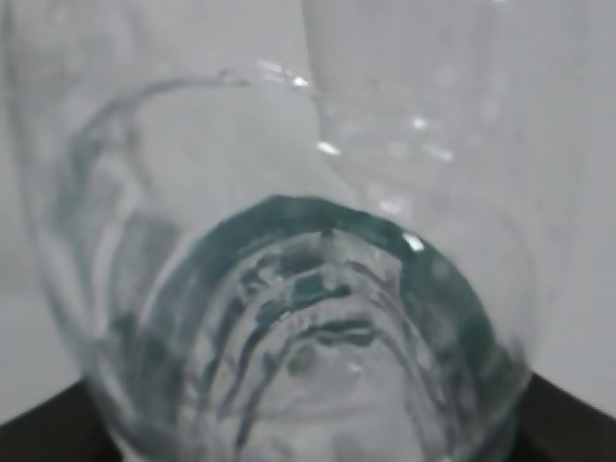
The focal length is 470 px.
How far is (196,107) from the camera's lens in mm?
308

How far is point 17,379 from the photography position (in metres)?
0.202

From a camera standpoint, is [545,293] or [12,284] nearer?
[12,284]

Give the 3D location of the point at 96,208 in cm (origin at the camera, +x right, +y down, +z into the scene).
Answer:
(-11.1, -0.3, 24.8)

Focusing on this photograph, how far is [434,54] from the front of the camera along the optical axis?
410mm

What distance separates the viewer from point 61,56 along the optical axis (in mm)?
260

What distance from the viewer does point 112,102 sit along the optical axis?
273 mm

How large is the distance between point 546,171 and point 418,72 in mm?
133

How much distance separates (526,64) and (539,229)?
0.140 m

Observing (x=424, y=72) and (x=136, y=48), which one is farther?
(x=424, y=72)

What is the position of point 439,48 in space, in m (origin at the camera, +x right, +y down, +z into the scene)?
(0.112, -0.143, 0.410)

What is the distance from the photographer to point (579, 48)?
1.217ft

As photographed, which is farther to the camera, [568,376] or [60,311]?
[568,376]

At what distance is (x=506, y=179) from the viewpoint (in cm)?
36.5

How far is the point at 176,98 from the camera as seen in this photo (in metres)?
0.303

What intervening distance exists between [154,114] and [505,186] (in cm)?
25.9

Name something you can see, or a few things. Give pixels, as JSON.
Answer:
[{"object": "bottle", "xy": [309, 289]}]

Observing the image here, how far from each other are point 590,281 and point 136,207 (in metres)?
0.313
